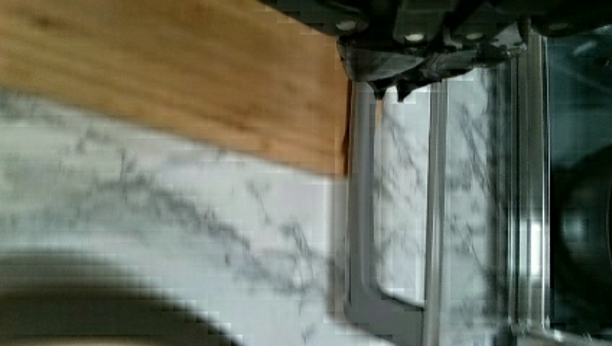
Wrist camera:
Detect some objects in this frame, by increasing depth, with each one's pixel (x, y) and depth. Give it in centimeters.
1. wooden cutting board: [244, 75]; 27.5 cm
2. dark round pan: [580, 195]; 37.8 cm

